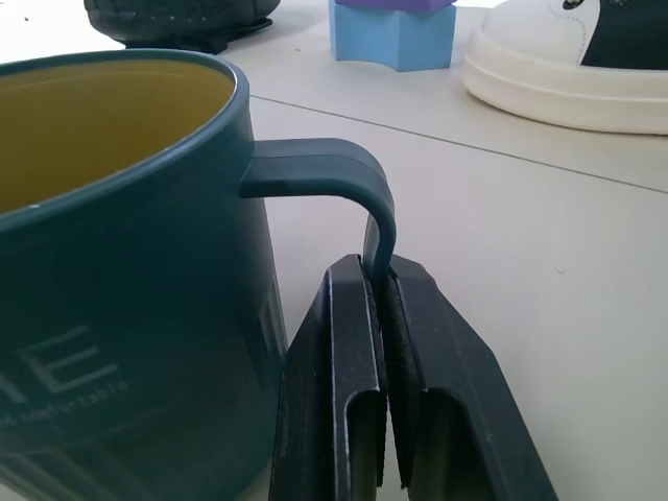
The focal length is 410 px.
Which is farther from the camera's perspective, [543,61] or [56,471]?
[543,61]

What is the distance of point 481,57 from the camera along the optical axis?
268 millimetres

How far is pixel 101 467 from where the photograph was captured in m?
0.077

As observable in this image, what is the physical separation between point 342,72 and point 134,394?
343 millimetres

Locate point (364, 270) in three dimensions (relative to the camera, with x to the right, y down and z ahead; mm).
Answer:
(7, 4, 82)

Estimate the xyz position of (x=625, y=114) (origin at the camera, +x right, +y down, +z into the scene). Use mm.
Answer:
(169, -77, 231)

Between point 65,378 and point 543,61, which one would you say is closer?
point 65,378

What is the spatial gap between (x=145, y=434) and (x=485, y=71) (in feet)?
0.906

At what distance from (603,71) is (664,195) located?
0.254 feet

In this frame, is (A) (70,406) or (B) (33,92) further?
(B) (33,92)

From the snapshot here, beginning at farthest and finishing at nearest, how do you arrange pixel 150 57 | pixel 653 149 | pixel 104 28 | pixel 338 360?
pixel 104 28
pixel 653 149
pixel 150 57
pixel 338 360

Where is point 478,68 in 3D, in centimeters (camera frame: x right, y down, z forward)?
(9.8, -11.9, 26.8)

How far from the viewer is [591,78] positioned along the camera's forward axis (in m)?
0.232

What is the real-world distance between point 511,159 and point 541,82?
50 millimetres

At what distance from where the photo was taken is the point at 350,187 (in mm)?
70

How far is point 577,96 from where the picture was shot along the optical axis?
239 millimetres

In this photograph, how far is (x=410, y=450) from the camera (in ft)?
0.207

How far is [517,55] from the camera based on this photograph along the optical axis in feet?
0.828

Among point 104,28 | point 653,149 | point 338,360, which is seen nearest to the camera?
point 338,360

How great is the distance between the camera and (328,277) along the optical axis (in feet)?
0.263

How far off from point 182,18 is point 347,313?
42.3 centimetres

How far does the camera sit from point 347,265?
0.083 metres

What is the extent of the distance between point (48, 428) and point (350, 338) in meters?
0.052
